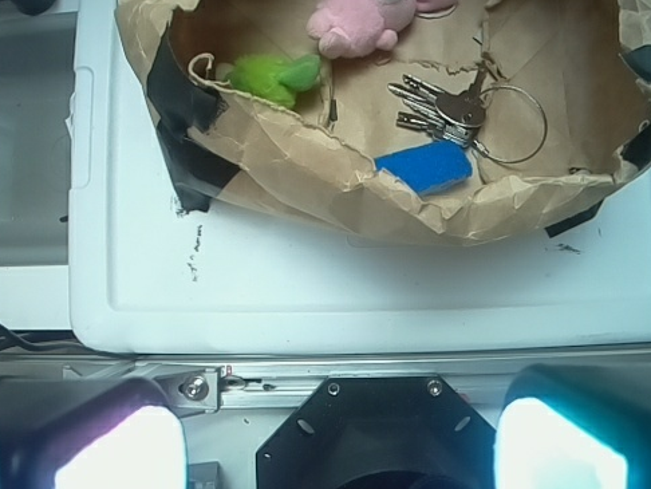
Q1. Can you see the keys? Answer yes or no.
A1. yes

